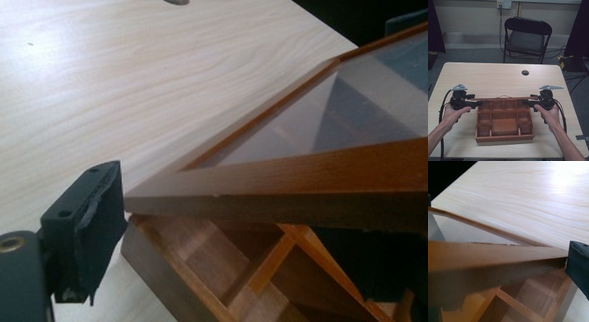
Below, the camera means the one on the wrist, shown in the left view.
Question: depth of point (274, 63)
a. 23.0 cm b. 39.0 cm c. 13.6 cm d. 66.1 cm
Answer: b

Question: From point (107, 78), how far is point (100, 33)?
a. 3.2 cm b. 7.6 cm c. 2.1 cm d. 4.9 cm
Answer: b

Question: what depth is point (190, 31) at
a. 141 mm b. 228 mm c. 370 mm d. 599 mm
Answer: c

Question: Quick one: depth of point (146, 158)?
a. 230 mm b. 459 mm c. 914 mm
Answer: a

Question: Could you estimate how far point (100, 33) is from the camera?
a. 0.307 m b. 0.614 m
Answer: a

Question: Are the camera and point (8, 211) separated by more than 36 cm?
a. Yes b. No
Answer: b

